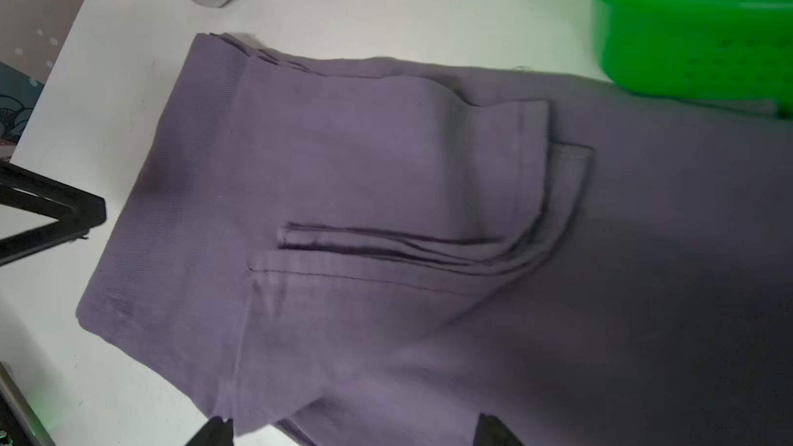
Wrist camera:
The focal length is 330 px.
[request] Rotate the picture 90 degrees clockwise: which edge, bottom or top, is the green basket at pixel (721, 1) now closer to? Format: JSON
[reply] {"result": "bottom"}
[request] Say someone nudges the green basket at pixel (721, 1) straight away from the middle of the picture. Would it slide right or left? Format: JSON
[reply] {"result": "right"}
